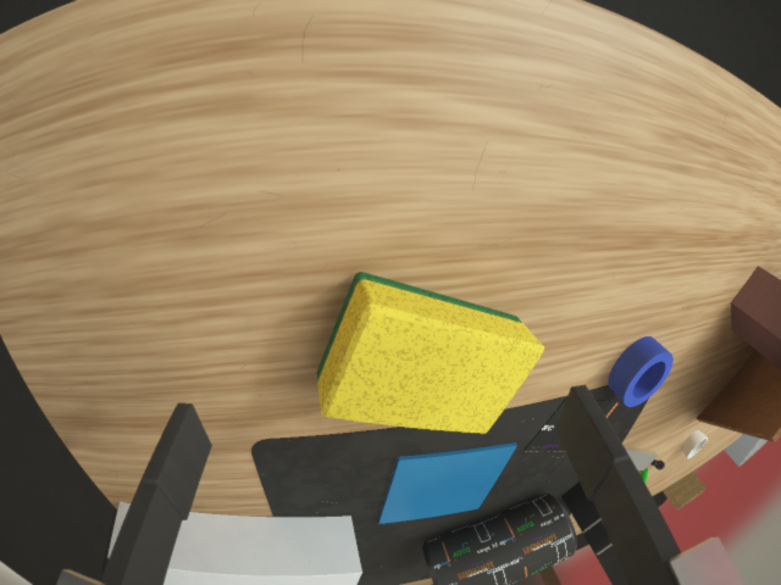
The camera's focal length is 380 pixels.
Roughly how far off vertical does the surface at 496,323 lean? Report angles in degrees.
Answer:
0 deg.
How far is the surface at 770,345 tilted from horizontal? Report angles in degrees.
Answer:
90 deg.
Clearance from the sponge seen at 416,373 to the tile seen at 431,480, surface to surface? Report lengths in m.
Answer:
0.05 m.
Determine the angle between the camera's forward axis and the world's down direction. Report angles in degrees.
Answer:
32 deg.
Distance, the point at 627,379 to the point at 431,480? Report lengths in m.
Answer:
0.14 m.
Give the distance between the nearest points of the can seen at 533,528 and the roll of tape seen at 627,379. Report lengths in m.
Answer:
0.11 m.
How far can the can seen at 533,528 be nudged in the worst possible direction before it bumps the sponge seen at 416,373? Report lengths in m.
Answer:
0.15 m.
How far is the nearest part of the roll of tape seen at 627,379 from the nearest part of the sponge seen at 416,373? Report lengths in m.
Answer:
0.10 m.
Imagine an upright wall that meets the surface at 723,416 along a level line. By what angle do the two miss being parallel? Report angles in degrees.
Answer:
58 deg.
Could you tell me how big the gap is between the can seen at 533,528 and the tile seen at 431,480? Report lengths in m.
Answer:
0.02 m.
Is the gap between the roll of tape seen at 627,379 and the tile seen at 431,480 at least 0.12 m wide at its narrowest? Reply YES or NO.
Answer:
NO.
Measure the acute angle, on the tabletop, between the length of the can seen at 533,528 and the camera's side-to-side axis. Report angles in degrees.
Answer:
14 deg.
